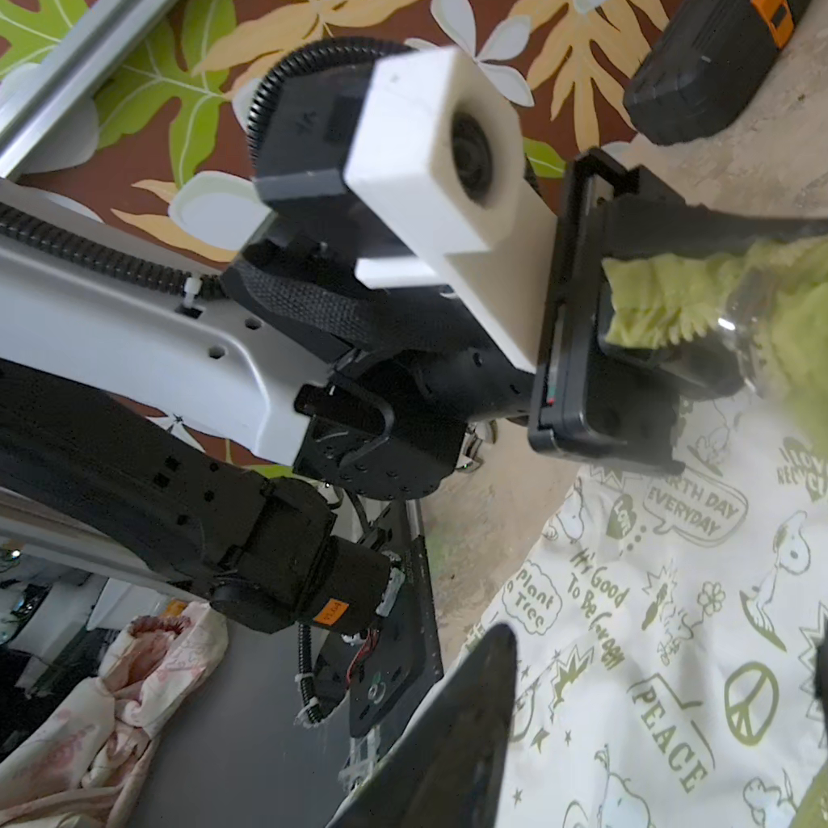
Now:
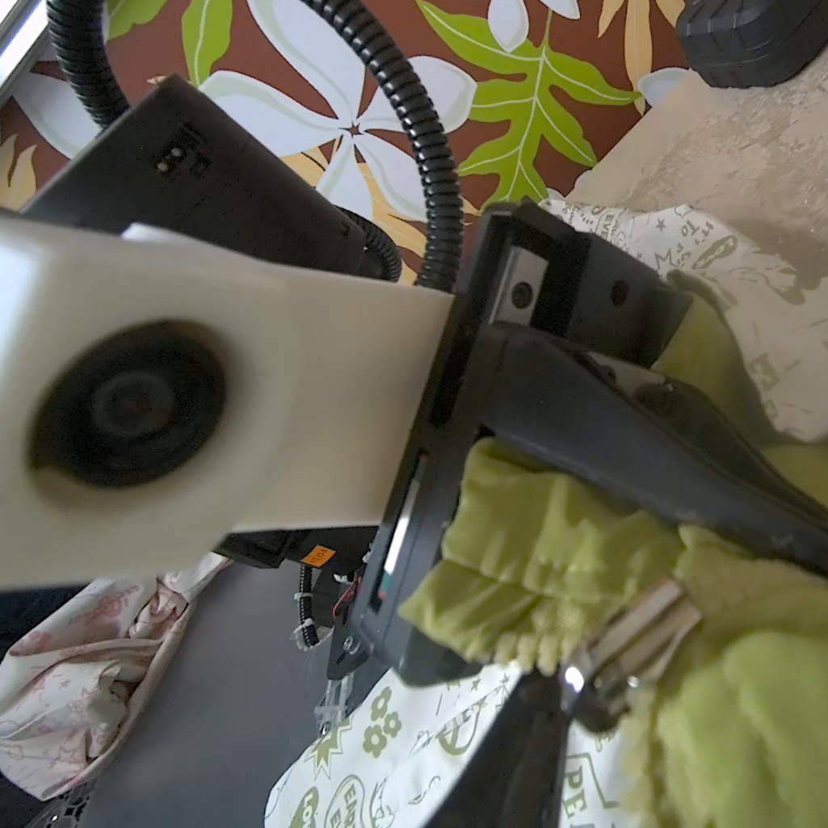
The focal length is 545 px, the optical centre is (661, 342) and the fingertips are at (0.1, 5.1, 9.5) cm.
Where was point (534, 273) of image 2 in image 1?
[606, 192]
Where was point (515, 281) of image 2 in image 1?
[596, 197]
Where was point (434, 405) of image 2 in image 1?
[560, 273]
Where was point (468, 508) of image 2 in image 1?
[618, 283]
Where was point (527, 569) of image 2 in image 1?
[666, 298]
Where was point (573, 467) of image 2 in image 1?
[670, 247]
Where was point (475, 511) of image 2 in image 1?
[623, 282]
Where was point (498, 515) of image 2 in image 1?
[637, 280]
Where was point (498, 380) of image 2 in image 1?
[605, 231]
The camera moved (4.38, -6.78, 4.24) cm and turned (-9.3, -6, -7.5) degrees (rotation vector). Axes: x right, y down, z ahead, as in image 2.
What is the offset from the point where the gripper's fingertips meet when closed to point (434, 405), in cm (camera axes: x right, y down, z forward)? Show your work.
In image 1: (560, 273)
Lens distortion: small
Corrected for the turn = (560, 273) rotated by (9.3, 6, 7.5) degrees = (631, 173)
Parallax in y = 173 - 405 = -232 px
Pixels from centre = 173 - 342 = -169 px
Depth = (focal length * move down - pixels from centre * move ahead) / parallax = (545 * (-6.78) - (-169) * 4.24) / (-232) = (-3695.1 - (-716.56)) / (-232) = -2978.54 / (-232) = 12.8 cm
Right of the camera = (x - centre x) * depth / focal length = (434 - 661) * 12.8 / 545 = -5.3 cm
Down from the camera = (y - centre y) * depth / focal length = (405 - 342) * 12.8 / 545 = 1.5 cm
From the fingertips = (right, down, depth) - fingertips = (-5.3, 1.5, 12.8) - (0.1, 5.1, 9.5) = (-5.4, -3.6, 3.3) cm
Would the fingertips close on that exact spot? no
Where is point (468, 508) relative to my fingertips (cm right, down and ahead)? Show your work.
In image 1: (618, 283)
Lens distortion: small
Corrected for the turn = (618, 283) rotated by (9.3, 6, 7.5) degrees = (689, 190)
Parallax in y = 190 - 508 = -318 px
Pixels from centre = 190 - 342 = -152 px
Depth = (focal length * move down - pixels from centre * move ahead) / parallax = (545 * (-6.78) - (-152) * 4.24) / (-318) = (-3695.1 - (-644.48)) / (-318) = -3050.62 / (-318) = 9.6 cm
Right of the camera ≈ -3.4 cm
Down from the camera ≈ 2.7 cm
From the fingertips = (right, down, depth) - fingertips = (-3.4, 2.7, 9.6) - (0.1, 5.1, 9.5) = (-3.5, -2.4, 0.1) cm
Would the fingertips close on that exact spot? no
